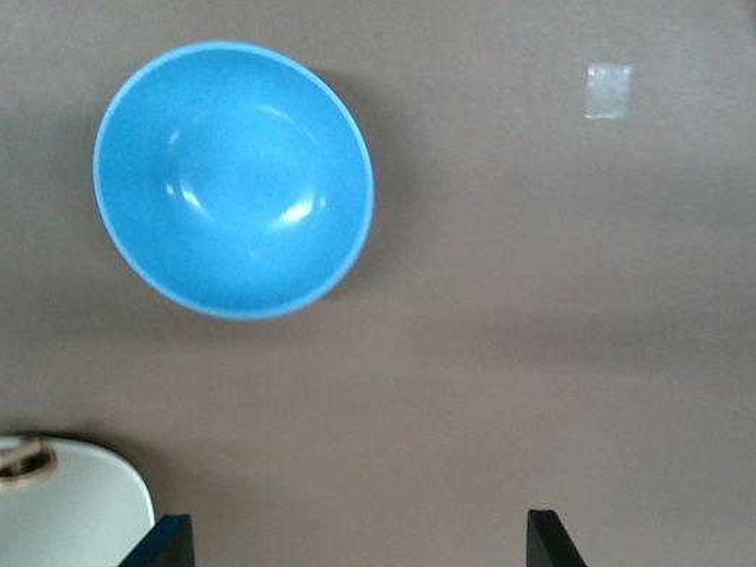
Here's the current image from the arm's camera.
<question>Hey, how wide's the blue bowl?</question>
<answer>roughly 134 millimeters</answer>
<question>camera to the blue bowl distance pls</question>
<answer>roughly 320 millimeters</answer>
